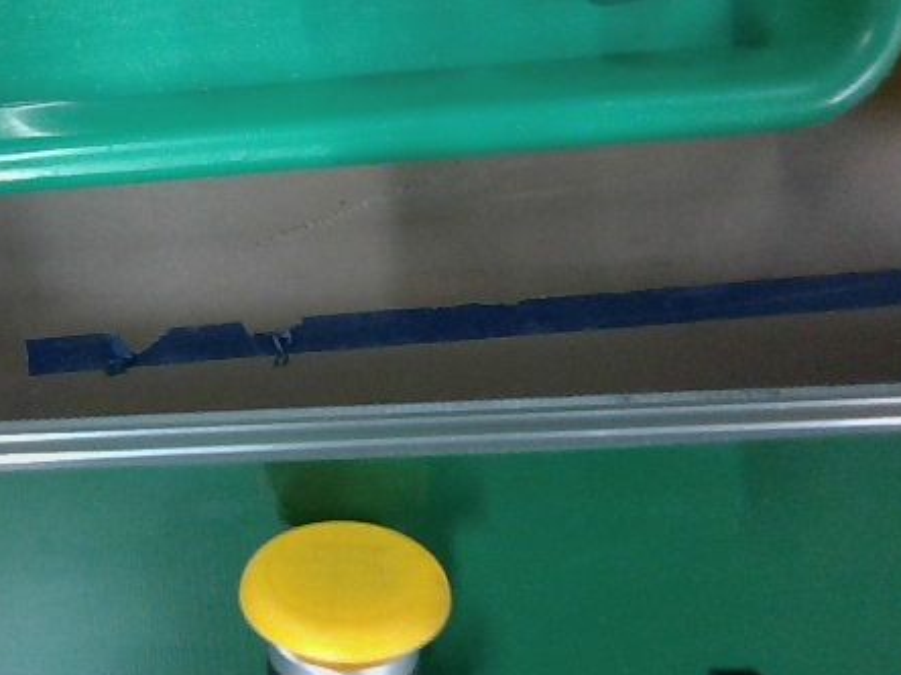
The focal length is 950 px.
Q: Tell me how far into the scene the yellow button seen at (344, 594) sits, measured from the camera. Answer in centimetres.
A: about 18.8 centimetres
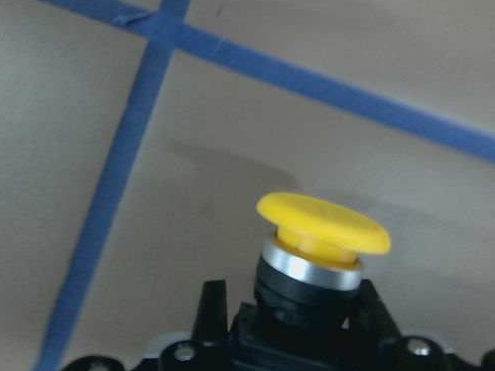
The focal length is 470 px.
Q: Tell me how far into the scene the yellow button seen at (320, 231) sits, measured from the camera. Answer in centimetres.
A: about 12.8 centimetres
